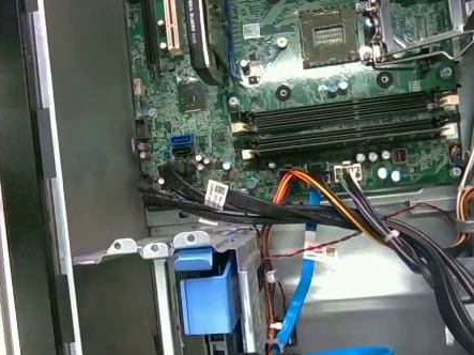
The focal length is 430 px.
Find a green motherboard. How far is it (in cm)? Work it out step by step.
Position in the image: (258, 82)
Opposite edges: (132, 73), (456, 73)
Size in pixels = 456 - 132 = 324 px
Physical size: about 24.6 cm
Depth = focal length * physical size / size in pixels = 430 * 24.6 / 324 = 32.6 cm
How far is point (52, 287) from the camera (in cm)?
19.1
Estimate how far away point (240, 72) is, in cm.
32.7
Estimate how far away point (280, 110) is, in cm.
31.8
